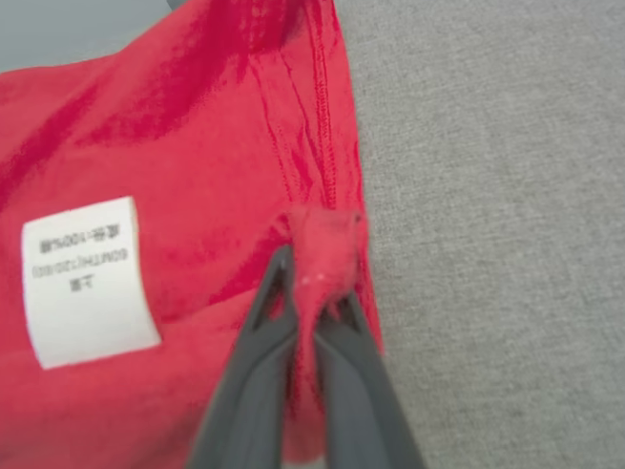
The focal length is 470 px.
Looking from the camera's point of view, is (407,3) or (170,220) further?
(407,3)

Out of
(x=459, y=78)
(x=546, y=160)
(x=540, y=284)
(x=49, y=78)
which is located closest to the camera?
(x=540, y=284)

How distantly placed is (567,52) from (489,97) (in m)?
0.04

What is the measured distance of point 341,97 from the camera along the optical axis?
20.6 cm

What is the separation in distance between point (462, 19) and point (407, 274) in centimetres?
14.1

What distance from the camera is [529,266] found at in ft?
0.51

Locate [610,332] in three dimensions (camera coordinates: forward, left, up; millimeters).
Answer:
(140, -90, -30)

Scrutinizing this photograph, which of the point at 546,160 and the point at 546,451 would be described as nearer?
the point at 546,451

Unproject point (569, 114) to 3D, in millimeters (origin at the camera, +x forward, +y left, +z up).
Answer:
(182, -101, 47)

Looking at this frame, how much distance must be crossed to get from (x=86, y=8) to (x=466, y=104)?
54.7 cm

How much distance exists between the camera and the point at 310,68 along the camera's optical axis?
22.0 cm

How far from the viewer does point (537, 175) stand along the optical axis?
0.17 m

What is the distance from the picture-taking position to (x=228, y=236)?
0.18 metres

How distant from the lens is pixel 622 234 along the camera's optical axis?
0.15m

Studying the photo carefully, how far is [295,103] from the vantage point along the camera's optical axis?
210 mm

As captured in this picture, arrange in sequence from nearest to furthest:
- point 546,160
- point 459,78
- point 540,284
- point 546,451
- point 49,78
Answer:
point 546,451, point 540,284, point 546,160, point 459,78, point 49,78

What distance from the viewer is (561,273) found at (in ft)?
0.50

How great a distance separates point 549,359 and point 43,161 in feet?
0.73

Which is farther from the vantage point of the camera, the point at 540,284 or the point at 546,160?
the point at 546,160

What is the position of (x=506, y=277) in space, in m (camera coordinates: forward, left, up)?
(0.155, -0.064, -0.014)

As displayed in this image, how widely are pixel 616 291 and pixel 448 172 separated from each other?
6.9 cm

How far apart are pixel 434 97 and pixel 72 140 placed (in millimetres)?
167

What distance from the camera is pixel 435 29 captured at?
8.91 inches
